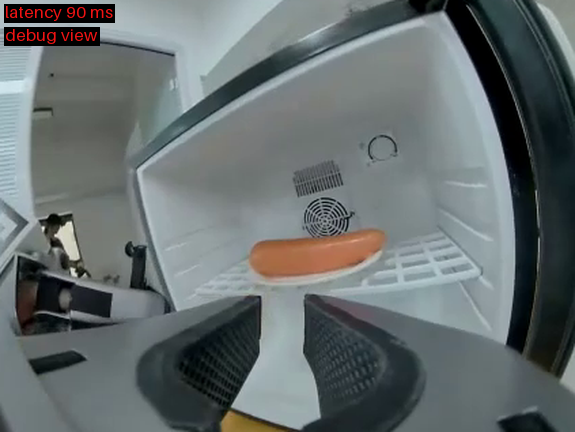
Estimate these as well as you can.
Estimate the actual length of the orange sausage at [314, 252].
About 0.159 meters.

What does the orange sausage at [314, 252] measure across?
About 0.038 meters.

